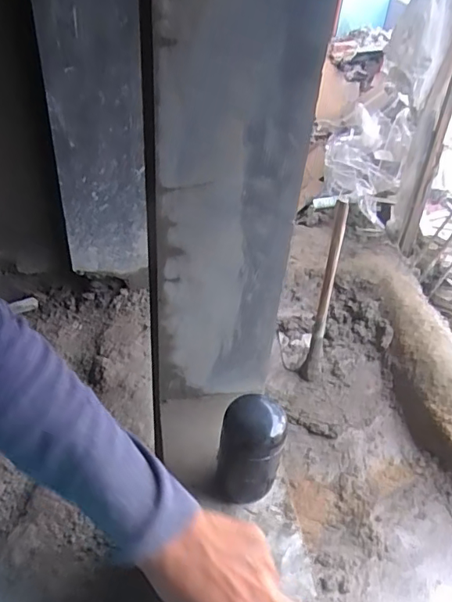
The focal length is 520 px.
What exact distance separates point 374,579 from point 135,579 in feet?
2.064

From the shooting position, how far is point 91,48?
4.365ft

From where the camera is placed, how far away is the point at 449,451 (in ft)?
5.169

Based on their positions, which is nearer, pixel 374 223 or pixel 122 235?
pixel 122 235

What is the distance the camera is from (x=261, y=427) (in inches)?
20.09

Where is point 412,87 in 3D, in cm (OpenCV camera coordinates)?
(66.0, -75.4, 182.2)

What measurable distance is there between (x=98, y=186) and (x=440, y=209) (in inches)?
61.94

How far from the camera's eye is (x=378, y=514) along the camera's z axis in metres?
1.479

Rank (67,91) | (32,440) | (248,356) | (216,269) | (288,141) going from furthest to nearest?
(67,91)
(248,356)
(216,269)
(288,141)
(32,440)

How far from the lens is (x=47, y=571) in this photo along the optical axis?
1267 mm

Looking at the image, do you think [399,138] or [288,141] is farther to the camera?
[399,138]

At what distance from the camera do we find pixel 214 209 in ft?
1.630

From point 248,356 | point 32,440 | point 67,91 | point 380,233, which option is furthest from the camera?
point 380,233

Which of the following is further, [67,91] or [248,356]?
[67,91]

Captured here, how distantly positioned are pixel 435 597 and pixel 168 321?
1.265 m

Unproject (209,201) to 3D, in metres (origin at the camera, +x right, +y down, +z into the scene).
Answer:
(-0.016, -0.094, 0.488)

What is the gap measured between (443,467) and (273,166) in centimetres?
142.9

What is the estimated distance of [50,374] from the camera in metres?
0.424

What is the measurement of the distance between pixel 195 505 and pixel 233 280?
24.1 centimetres

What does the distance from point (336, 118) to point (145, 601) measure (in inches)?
86.55

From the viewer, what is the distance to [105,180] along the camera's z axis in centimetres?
161.9

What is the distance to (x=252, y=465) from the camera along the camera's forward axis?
1.709 feet

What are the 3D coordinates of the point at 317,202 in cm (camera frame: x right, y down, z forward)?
(42.8, -46.1, 240.3)
